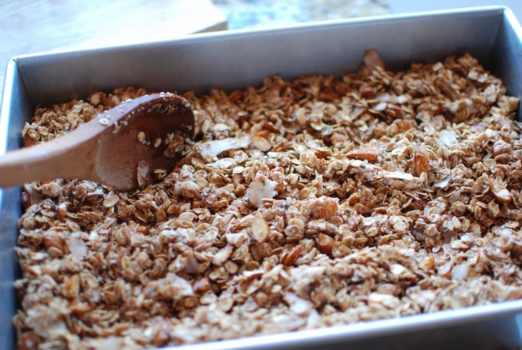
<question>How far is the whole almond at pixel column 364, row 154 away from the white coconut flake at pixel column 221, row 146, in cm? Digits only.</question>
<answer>9.1</answer>
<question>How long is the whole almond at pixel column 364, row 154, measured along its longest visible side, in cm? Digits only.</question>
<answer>2.1</answer>
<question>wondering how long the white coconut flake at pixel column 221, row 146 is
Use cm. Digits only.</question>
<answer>3.4</answer>
